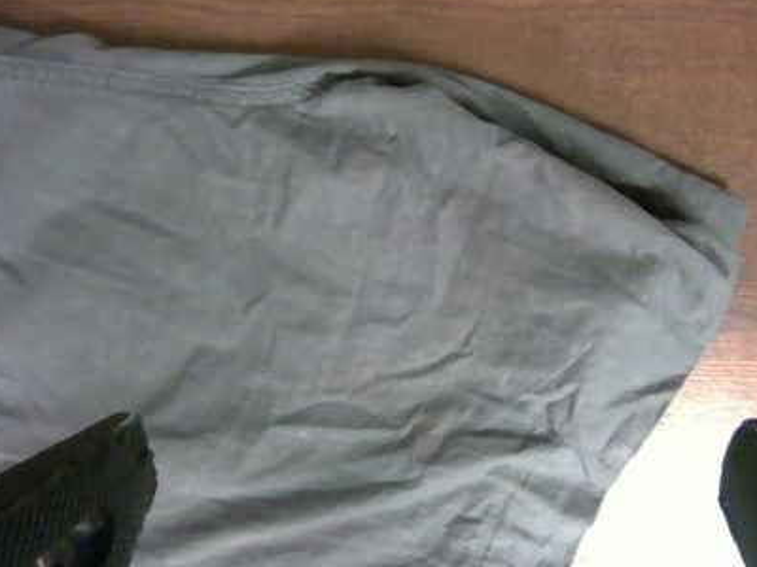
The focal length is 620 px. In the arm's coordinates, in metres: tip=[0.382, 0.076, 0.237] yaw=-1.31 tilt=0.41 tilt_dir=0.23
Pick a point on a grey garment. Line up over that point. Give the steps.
Grey garment: at (335, 261)
Spot straight below the gripper: (432, 279)
Gap right in the image ≈ -0.054 m
Gap up in the image ≈ 0.009 m
Image right, in the arm's axes = (cos(yaw), sin(yaw)) = (cos(-1.31), sin(-1.31)) = (0.258, -0.966)
Image up, in the arm's axes = (-sin(yaw), cos(yaw)) = (0.966, 0.258)
Move = gap right · image right + gap up · image up = -0.054 · (0.258, -0.966) + 0.009 · (0.966, 0.258) = (-0.005, 0.054) m
New position = tip + move = (0.382, 0.076) + (-0.005, 0.054) = (0.377, 0.130) m
Distance to move = √((-0.005)² + 0.054²) = 0.054 m
Lined up before the move (within 0.02 m)? 0.054 ≥ 0.02, so no
